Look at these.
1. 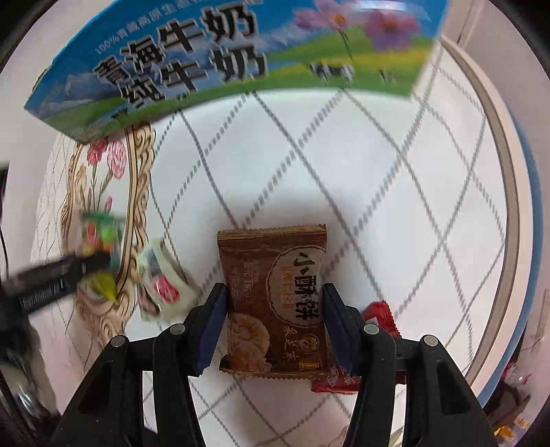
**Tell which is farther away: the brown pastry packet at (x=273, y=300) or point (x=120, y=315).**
Point (x=120, y=315).

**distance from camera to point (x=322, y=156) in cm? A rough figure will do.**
12 centimetres.

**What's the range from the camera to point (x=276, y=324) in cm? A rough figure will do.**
9 centimetres.

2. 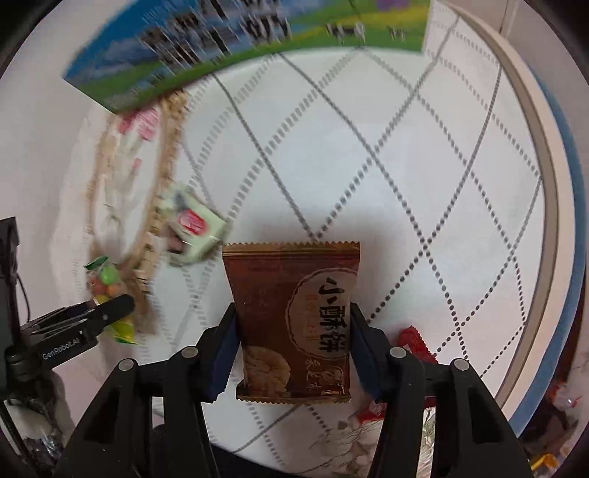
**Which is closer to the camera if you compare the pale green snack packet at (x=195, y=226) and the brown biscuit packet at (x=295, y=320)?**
The brown biscuit packet.

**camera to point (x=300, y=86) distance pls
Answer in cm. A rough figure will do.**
13 centimetres.

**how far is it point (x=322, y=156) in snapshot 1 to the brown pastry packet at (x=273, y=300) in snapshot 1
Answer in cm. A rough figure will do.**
9 centimetres.

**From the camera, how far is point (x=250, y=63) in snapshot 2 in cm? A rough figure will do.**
14 centimetres.

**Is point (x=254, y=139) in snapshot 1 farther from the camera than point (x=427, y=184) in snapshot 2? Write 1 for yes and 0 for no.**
1

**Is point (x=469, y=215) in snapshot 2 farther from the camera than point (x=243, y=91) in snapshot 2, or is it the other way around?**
Point (x=243, y=91) in snapshot 2.

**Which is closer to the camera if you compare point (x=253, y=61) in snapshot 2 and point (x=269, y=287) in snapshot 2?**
Point (x=269, y=287) in snapshot 2.

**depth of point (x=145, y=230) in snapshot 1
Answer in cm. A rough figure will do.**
15 centimetres.

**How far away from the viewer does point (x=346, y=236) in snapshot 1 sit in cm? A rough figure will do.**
11 centimetres.

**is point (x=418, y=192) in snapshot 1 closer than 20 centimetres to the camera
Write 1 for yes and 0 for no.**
1

